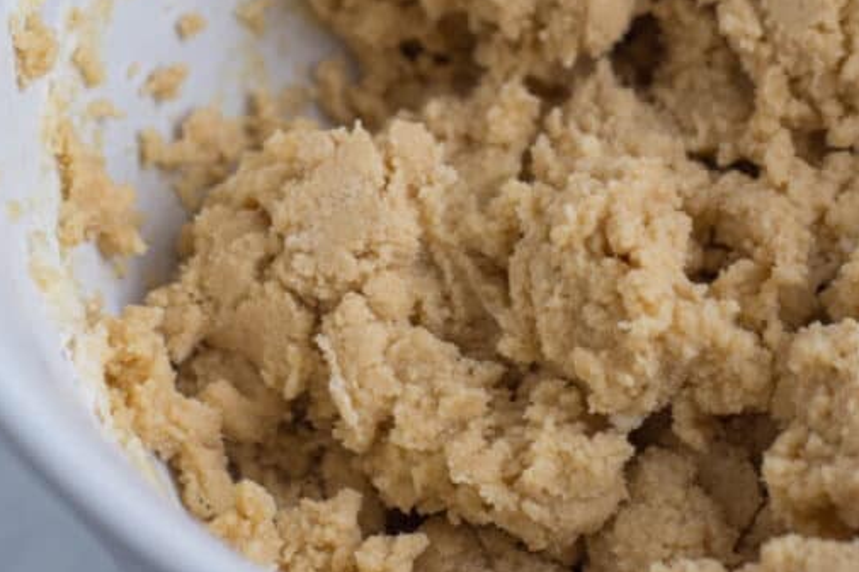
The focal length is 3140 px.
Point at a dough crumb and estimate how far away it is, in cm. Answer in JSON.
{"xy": [91, 194], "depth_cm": 51.7}
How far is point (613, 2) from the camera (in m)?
0.544
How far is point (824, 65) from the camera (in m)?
0.529
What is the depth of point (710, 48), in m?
0.548
